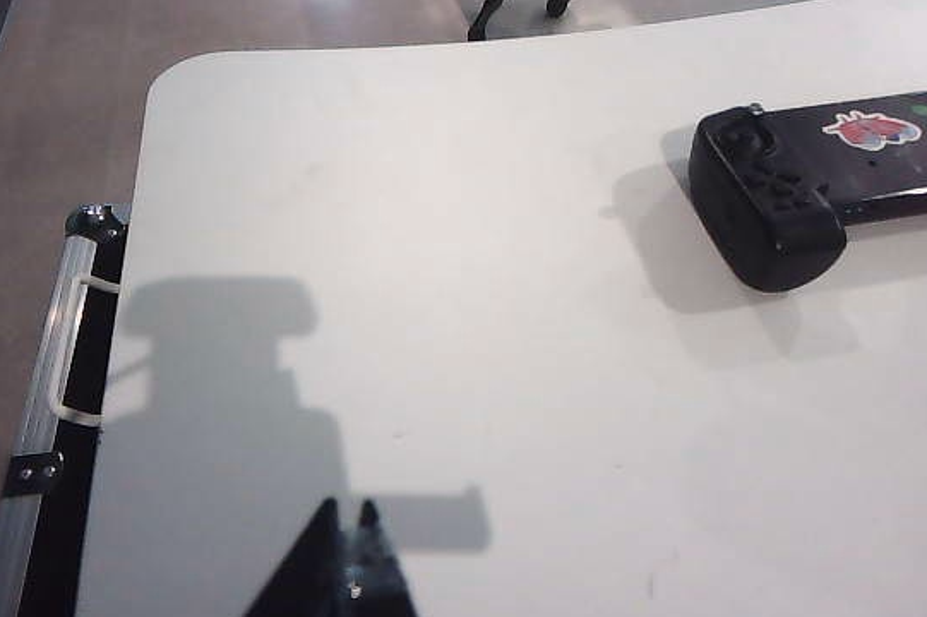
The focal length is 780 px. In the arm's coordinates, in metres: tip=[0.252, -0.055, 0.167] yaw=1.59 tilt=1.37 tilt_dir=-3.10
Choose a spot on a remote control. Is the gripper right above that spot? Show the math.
Remote control: at (775, 208)
Where the gripper would land: below the picture
Error right in the picture ≈ 0.161 m
Error up in the picture ≈ 0.236 m
Picture right, in the arm's axes = (cos(yaw), sin(yaw)) = (cos(1.59), sin(1.59)) = (-0.019, 1.000)
Picture up, in the arm's axes = (-sin(yaw), cos(yaw)) = (-1.000, -0.019)
Move = error right × picture right + error up × picture up = 0.161 × (-0.019, 1.000) + 0.236 × (-1.000, -0.019) = (-0.239, 0.157) m
New position = tip + move = (0.252, -0.055) + (-0.239, 0.157) = (0.013, 0.102) m
Distance to move = √((-0.239)² + 0.157²) = 0.286 m
Lined up (within 0.02 m)? 0.286 ≥ 0.02, so no
